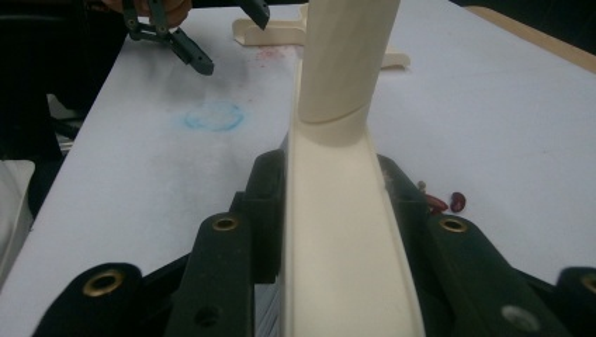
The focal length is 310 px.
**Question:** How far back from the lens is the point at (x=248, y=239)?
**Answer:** 0.066 m.

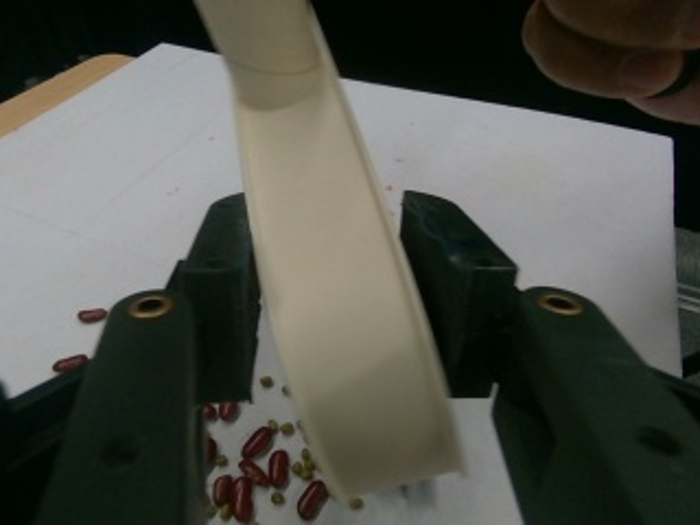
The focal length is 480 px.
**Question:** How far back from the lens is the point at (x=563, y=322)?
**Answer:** 0.077 m.

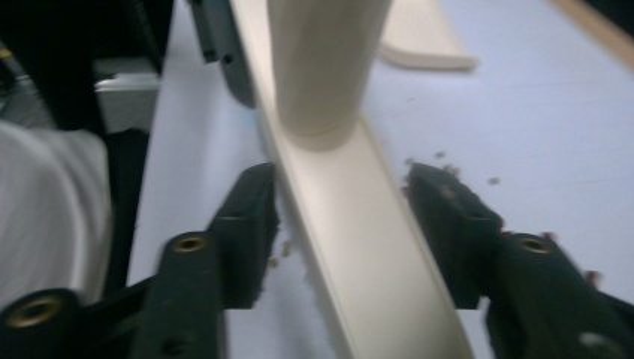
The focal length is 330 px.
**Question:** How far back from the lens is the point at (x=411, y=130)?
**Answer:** 0.277 m.

